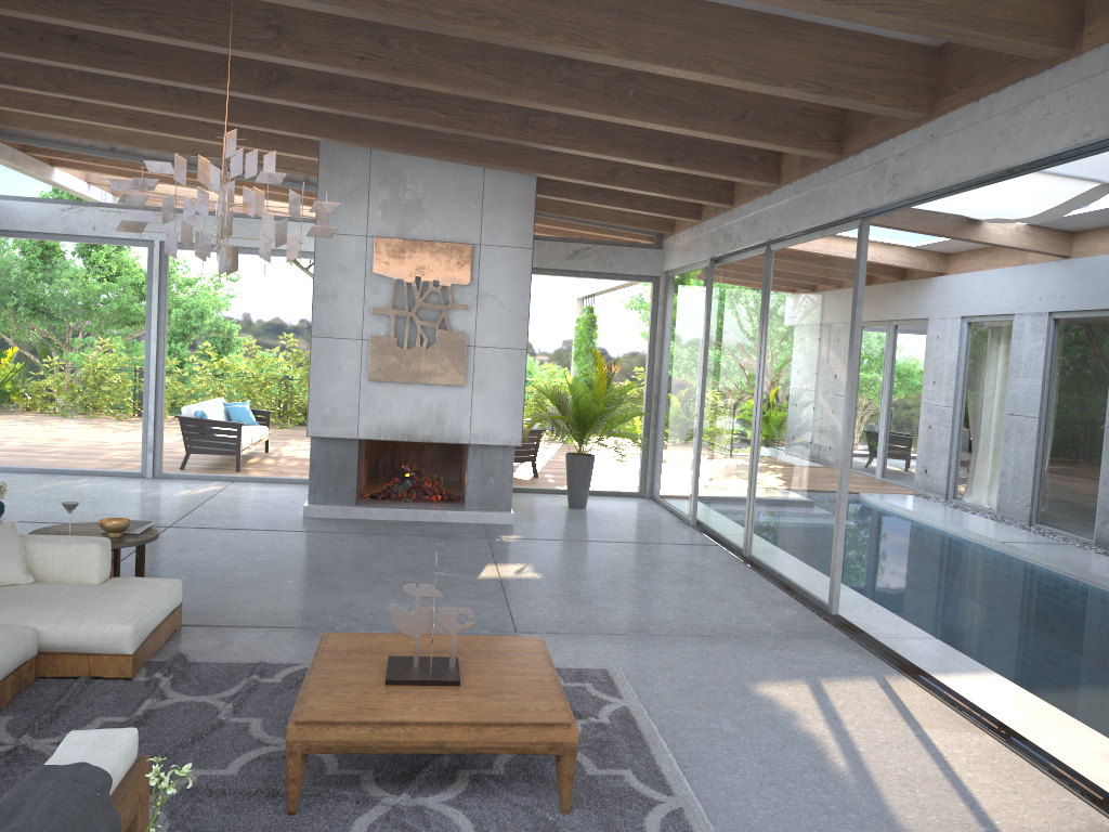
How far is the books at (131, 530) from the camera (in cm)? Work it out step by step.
Endpoints: (107, 534), (154, 521)
Real size ≈ 30.8 cm
Size in the image = √((154 - 107)² + (534 - 521)²) = 49 px
Focal length ≈ 960 px
Distance from the camera = focal length × real size / size in the image = 960 × 30.8 / 49 = 603.4 cm
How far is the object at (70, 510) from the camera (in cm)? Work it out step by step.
Endpoints: (74, 501), (67, 534)
Real size ≈ 20.2 cm
Size in the image = √((74 - 67)² + (534 - 501)²) = 34 px
Distance from the camera = focal length × real size / size in the image = 960 × 20.2 / 34 = 570.4 cm
